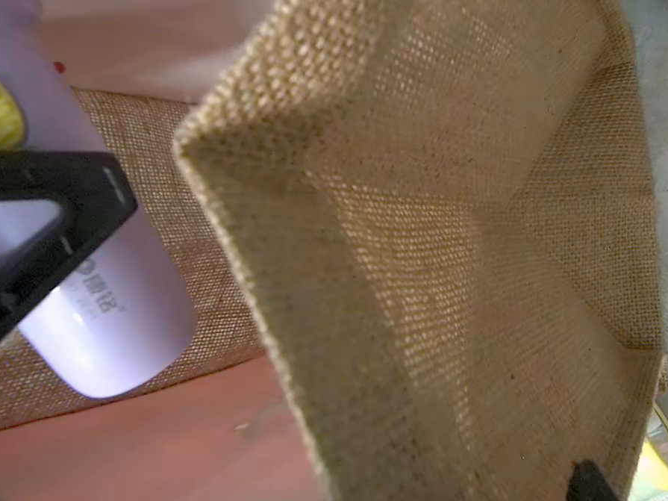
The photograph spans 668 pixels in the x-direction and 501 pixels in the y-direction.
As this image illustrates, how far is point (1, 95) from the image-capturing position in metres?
0.138

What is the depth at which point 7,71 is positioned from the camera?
0.139m

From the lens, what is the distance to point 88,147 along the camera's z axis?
15.0cm

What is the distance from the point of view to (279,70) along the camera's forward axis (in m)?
0.067

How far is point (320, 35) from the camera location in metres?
0.068

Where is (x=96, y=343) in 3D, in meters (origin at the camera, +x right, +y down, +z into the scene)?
(-0.062, 0.023, 0.162)

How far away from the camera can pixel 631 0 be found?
239mm

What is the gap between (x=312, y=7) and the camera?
6.5 cm

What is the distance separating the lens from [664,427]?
22.7 cm

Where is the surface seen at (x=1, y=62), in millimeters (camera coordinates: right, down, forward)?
(-75, -42, 138)

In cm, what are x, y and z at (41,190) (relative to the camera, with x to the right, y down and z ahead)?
(-6.6, -1.4, 13.9)

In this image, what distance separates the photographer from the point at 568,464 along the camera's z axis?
106mm
